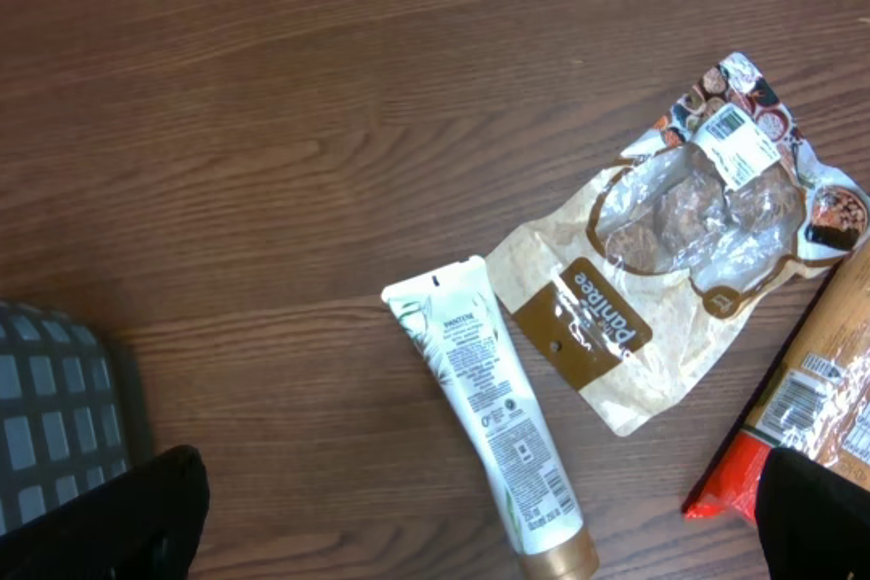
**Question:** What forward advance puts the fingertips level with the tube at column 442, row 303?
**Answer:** Approx. 23.6 centimeters.

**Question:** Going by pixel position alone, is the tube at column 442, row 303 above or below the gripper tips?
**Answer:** The tube at column 442, row 303 appears above the gripper tips in the photo.

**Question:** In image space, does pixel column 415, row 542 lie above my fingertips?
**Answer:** No.

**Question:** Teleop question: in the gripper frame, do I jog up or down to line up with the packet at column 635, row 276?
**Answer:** You'd move down.

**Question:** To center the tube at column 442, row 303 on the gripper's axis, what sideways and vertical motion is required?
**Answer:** You'd move 2.1 centimeters left and 8.7 centimeters down.

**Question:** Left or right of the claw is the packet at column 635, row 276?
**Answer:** My answer: right.

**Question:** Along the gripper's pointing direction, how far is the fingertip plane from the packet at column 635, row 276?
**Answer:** The packet at column 635, row 276: 23.6 centimeters.

